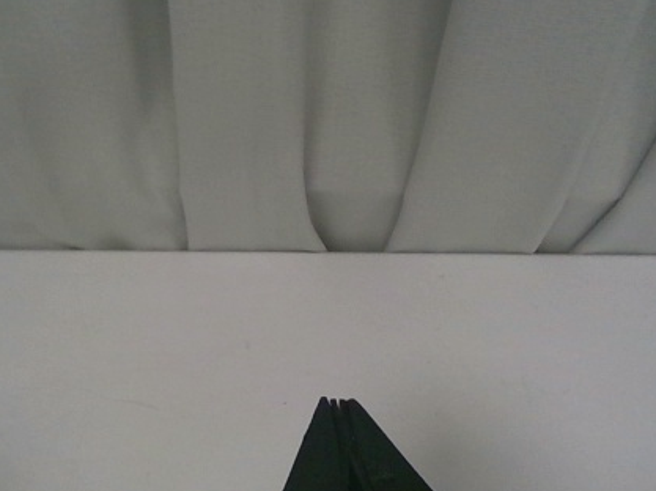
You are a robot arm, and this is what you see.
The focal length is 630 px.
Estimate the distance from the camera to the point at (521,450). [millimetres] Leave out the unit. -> 298
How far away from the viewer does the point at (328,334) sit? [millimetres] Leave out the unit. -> 347
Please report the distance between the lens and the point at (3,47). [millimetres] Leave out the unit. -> 266
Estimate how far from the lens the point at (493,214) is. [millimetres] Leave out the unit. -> 360
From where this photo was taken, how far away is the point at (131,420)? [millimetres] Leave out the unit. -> 292
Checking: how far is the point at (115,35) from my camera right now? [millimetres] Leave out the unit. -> 271
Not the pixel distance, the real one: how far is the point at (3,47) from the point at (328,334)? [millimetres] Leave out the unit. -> 214
